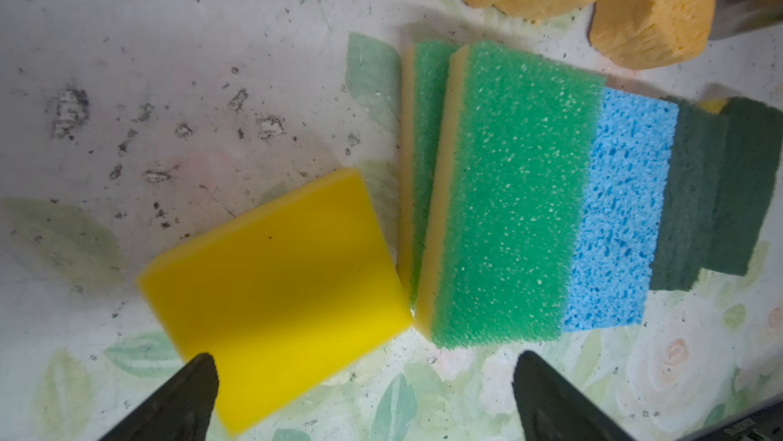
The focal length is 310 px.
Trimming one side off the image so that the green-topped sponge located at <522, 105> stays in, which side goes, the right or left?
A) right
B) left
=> B
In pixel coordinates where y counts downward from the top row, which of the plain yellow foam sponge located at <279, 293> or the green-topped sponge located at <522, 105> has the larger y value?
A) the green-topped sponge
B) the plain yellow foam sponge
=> B
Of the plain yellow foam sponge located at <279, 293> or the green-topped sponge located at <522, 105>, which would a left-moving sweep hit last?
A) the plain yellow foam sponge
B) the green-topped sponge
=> A
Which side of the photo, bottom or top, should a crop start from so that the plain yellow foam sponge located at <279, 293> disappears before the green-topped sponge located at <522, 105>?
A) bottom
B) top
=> A
